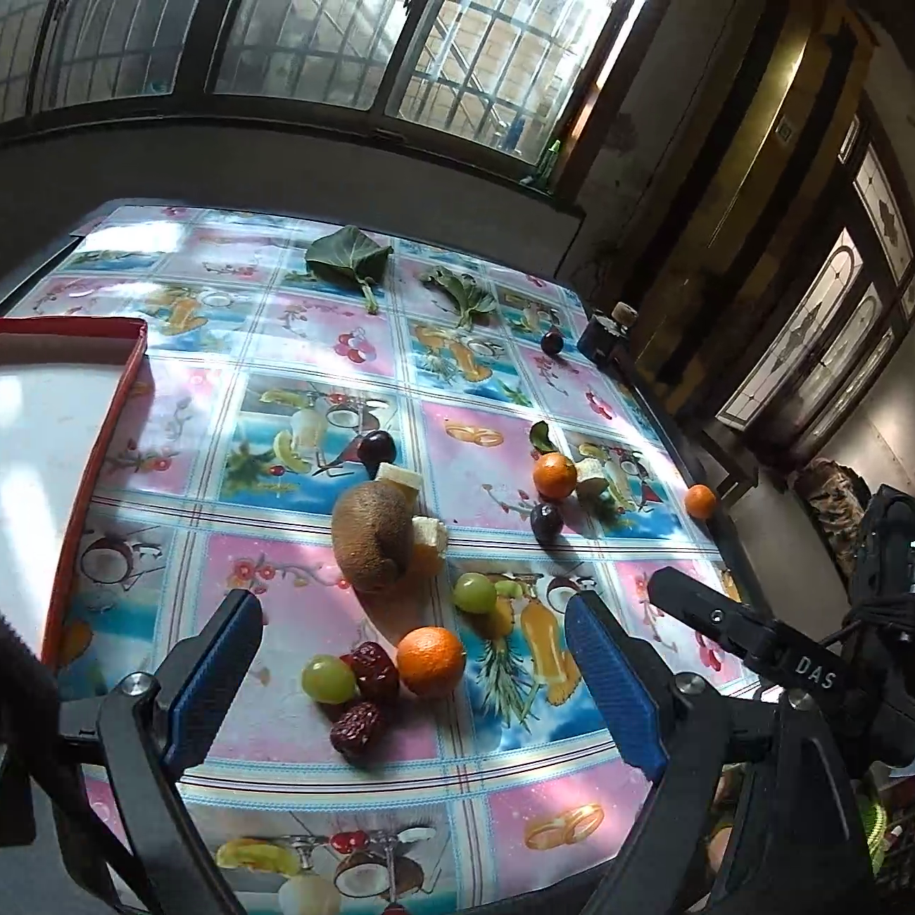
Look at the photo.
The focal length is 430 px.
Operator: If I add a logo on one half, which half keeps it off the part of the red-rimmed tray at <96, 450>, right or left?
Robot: right
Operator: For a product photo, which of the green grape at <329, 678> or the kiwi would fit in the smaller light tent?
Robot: the green grape
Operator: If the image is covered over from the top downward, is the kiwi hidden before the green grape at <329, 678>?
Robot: yes
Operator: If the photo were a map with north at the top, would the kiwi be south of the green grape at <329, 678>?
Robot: no
